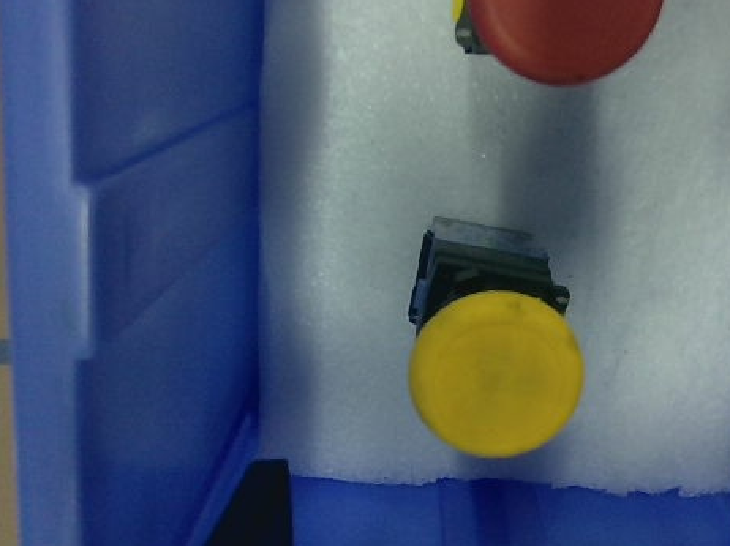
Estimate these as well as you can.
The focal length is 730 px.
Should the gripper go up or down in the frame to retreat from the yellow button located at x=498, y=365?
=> Down.
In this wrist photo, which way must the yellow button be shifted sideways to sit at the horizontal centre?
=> Left.
